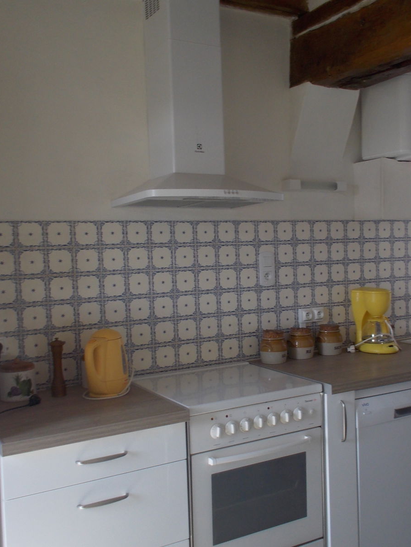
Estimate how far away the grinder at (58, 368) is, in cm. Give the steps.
Edges: (57, 338), (58, 397)
True span ≈ 23.2 cm
Span in the image = sqrt((58 - 57)^2 + (397 - 338)^2) = 59 px
Focal length ≈ 610 px
Distance = focal length * true span / span in the image = 610 * 23.2 / 59 = 239.9 cm
